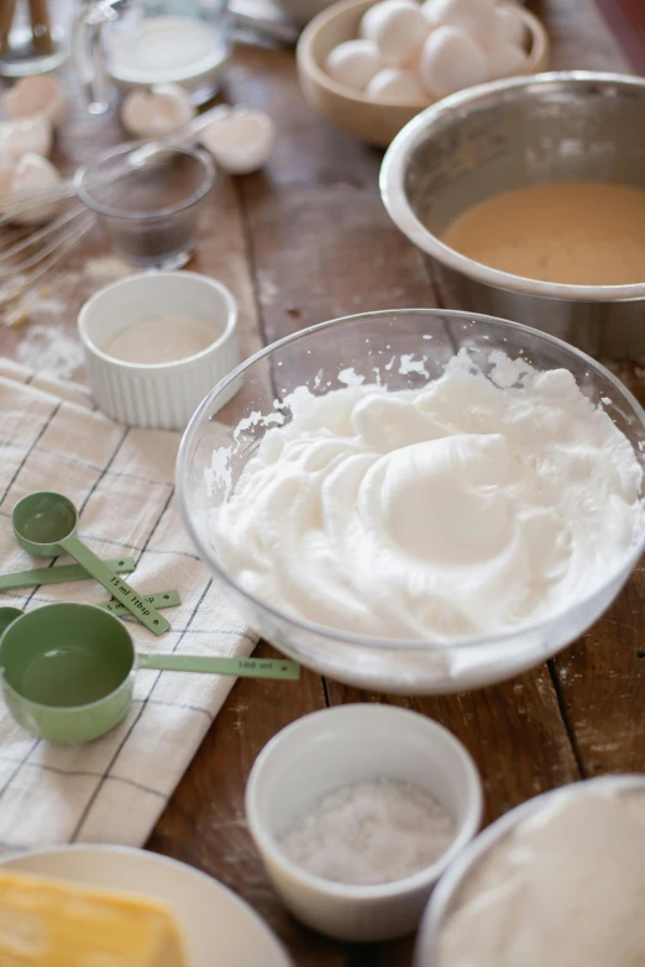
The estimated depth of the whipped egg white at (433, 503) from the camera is 24.8 inches.
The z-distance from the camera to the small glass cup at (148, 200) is 35.2 inches.
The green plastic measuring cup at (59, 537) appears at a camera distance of 27.6 inches.
